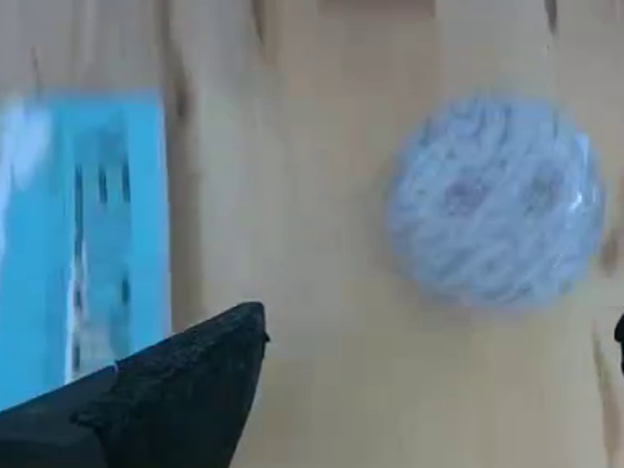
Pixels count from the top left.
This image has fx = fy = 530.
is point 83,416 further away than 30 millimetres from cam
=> Yes
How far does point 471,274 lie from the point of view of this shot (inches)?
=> 6.4 inches
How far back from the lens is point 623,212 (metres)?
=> 0.181 metres
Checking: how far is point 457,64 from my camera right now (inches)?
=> 7.7 inches
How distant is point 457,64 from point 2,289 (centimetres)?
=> 16.6 centimetres
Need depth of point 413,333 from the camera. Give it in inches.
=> 7.0 inches
